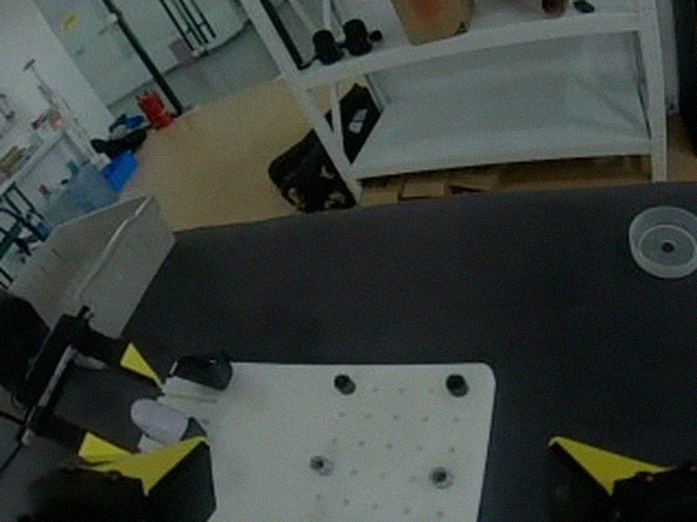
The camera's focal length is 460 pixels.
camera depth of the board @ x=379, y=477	0.26m
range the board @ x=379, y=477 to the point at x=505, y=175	1.49m
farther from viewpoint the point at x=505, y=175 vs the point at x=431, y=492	The point at x=505, y=175
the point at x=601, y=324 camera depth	0.27m
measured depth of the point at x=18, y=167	3.46m
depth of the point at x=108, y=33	3.73m
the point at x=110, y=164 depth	3.50m
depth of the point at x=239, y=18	3.39m
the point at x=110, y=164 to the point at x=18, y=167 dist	1.08m
